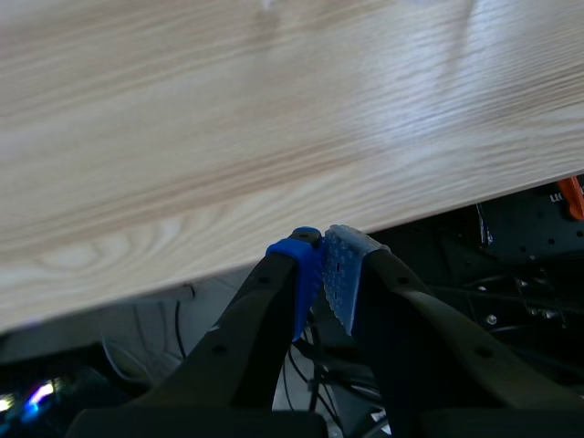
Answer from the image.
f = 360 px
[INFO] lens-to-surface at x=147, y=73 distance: 220 millimetres
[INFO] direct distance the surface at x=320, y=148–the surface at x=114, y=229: 126 millimetres
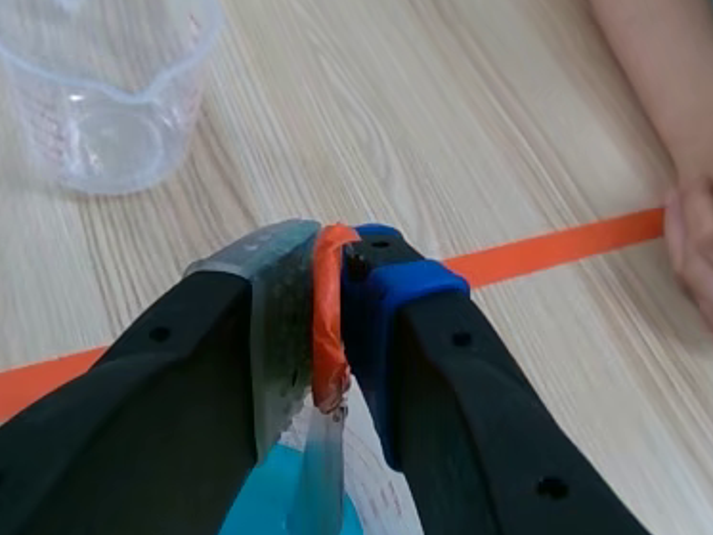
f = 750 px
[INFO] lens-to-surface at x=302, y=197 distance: 386 millimetres
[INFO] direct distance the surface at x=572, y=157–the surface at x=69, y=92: 296 millimetres
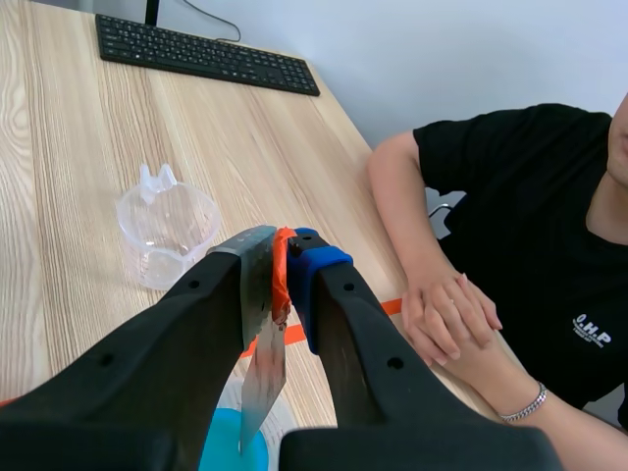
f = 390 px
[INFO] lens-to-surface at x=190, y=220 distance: 418 millimetres
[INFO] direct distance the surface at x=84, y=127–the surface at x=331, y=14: 575 millimetres
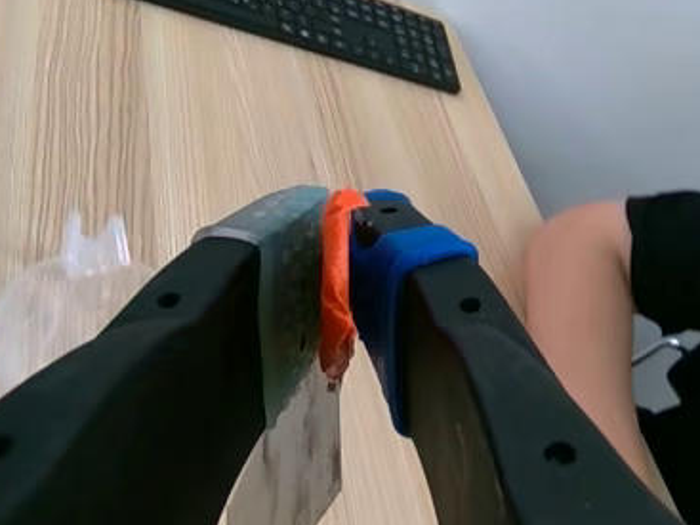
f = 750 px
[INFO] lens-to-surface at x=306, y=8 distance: 756 millimetres
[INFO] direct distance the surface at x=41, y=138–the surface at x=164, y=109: 104 millimetres
